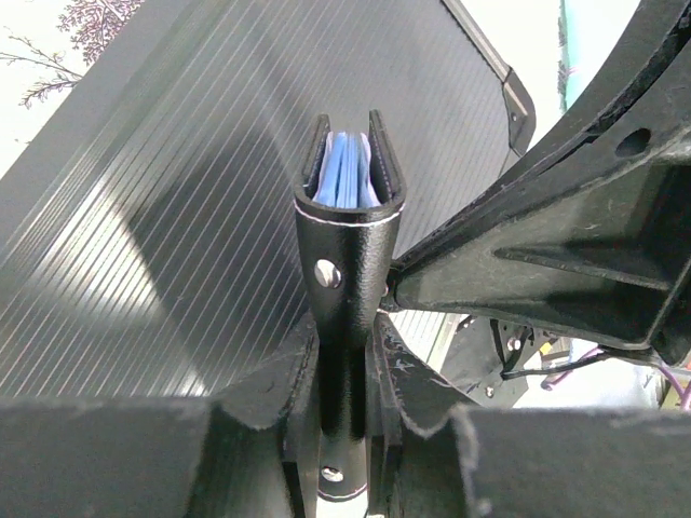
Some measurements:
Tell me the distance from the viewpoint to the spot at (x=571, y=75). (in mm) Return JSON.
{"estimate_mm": 522}
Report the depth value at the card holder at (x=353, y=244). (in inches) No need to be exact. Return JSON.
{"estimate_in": 4}
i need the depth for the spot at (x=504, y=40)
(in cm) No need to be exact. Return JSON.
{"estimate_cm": 46}
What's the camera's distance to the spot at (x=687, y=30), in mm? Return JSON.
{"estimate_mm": 115}
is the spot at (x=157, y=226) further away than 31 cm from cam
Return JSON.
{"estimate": false}
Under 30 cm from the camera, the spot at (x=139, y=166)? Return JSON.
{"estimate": true}
